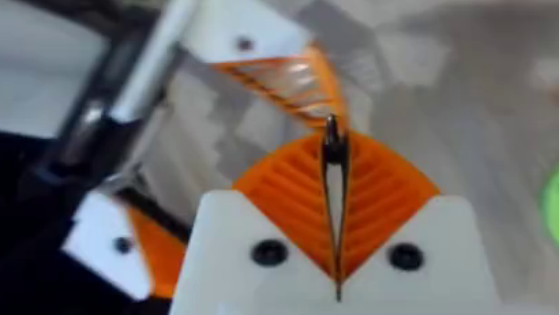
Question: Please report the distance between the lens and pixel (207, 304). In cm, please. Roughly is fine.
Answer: 12 centimetres, roughly.

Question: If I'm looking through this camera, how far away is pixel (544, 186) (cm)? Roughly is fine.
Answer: About 38 centimetres from the camera.

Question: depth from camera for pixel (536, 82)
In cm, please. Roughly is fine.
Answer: Approximately 36 centimetres.

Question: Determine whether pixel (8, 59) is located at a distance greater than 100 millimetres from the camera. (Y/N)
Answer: Y

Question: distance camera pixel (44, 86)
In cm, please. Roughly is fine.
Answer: Around 23 centimetres.

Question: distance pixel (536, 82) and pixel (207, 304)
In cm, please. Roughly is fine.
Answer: Just about 33 centimetres.

